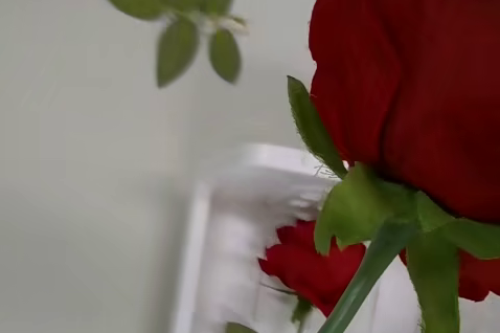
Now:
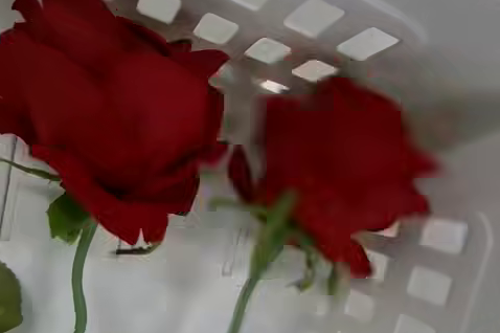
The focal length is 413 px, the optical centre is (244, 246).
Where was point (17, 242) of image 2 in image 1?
[262, 322]
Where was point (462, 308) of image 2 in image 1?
out of view
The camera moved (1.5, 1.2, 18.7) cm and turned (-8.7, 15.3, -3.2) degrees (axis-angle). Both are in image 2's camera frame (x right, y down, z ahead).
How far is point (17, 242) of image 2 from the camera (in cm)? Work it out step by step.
In image 1: (262, 322)
Lens distortion: small
Corrected for the turn = (262, 322) rotated by (8.7, -15.3, 3.2) degrees = (148, 257)
Parallax in x = 148 - 17 = 131 px
Pixels from centre = 148 - 244 = -96 px
Depth = (focal length * move right - pixels from centre * move ahead) / parallax = (413 * 1.5 - (-96) * 18.7) / 131 = (619.5 - (-1795.2)) / 131 = 2414.7 / 131 = 18.4 cm
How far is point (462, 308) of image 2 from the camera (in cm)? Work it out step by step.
In image 1: out of view, so can't triangulate
Depth by eye ≈ 18.1 cm
